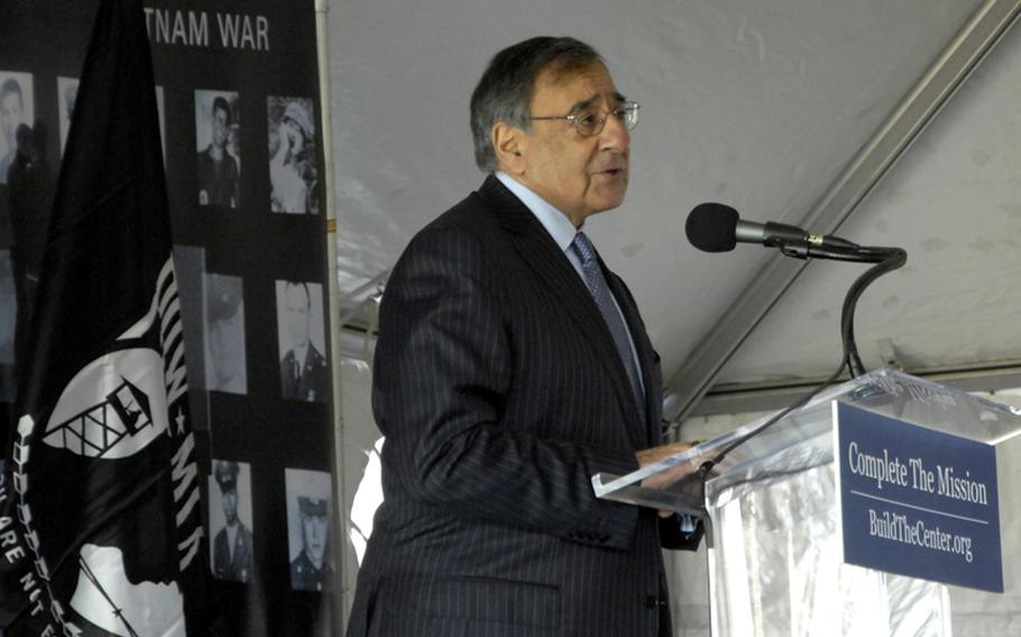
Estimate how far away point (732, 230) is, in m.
4.609
